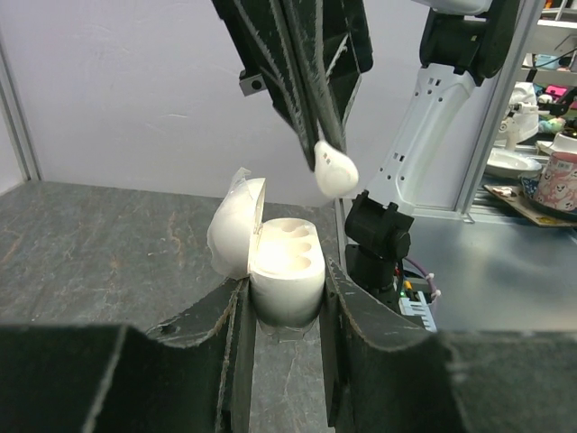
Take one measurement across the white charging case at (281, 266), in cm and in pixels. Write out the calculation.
True span ~ 4.6 cm
Opposite edges: (224, 200), (318, 308)
Span in pixels = sqrt((318 - 224)**2 + (308 - 200)**2) = 143 px
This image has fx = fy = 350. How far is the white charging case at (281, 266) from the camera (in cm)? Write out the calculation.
Depth = focal length * true span / span in pixels = 350 * 4.6 / 143 = 11.3 cm
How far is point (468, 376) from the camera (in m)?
0.031
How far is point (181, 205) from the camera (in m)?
0.754
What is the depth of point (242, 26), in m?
0.187
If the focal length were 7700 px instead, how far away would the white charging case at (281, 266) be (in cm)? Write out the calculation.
Depth = focal length * true span / span in pixels = 7700 * 4.6 / 143 = 247.7 cm
